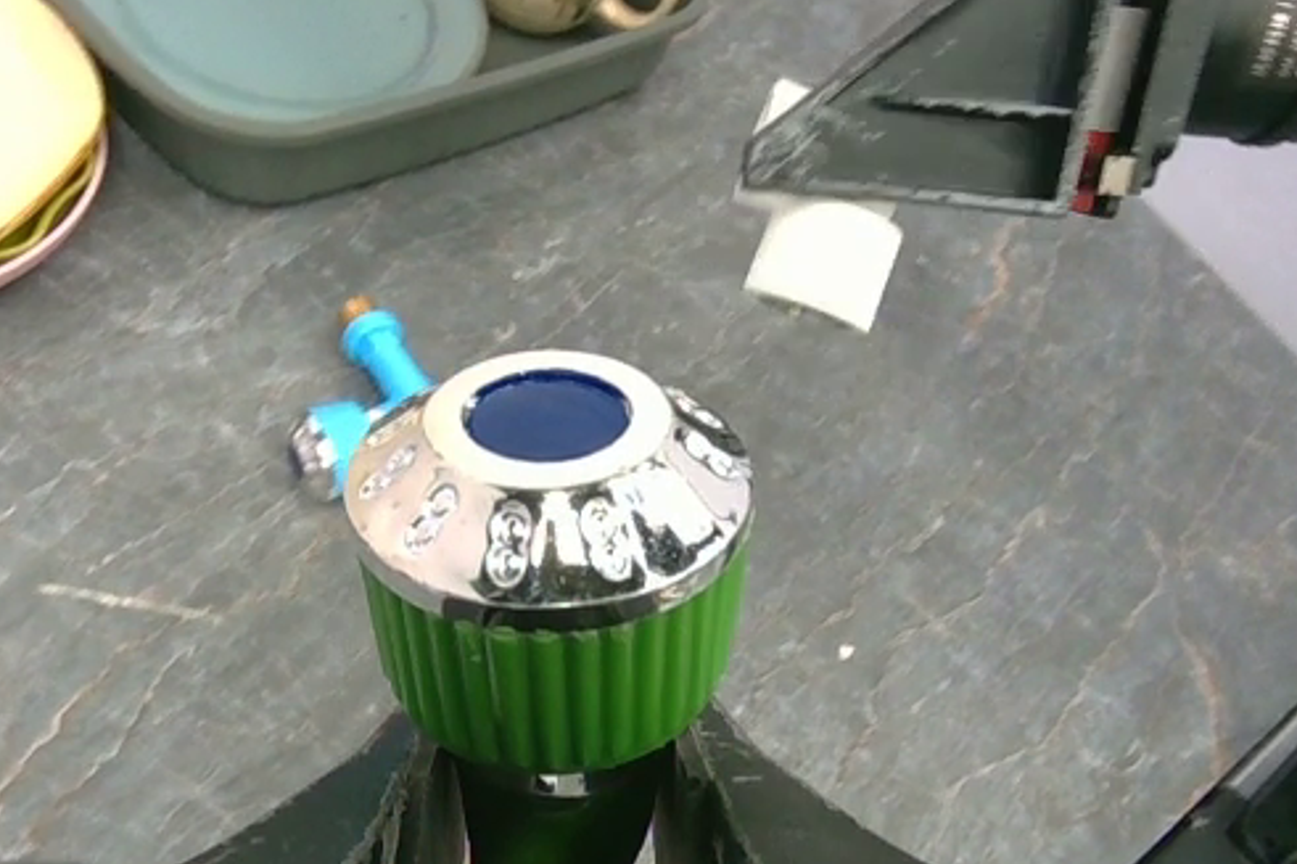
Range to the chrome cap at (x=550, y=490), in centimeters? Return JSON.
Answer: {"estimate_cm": 8.7}
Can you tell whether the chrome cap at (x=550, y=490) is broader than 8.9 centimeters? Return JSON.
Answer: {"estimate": false}
